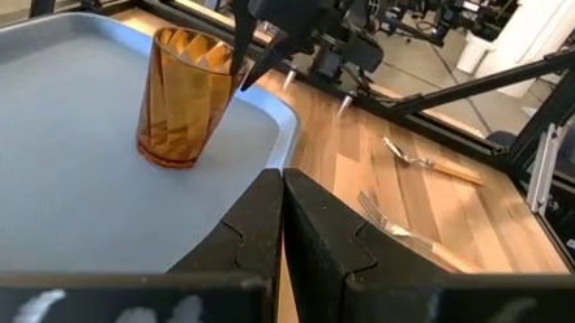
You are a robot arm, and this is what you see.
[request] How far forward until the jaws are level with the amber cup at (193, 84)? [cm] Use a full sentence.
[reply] Measured along the approach axis, the fingertips are short of the amber cup at (193, 84) by 24.4 centimeters.
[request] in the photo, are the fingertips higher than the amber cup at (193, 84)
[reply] No.
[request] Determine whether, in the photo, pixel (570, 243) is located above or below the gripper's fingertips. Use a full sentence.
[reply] In the photo, pixel (570, 243) is below the gripper's fingertips.
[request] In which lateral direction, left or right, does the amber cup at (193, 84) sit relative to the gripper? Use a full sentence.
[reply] The lateral correction needed for the amber cup at (193, 84) is to the left.
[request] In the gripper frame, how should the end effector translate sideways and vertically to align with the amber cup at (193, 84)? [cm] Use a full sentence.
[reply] To line the gripper up with the amber cup at (193, 84) in its own frame, it should move 5.5 centimeters to the left and 4.0 centimeters down.
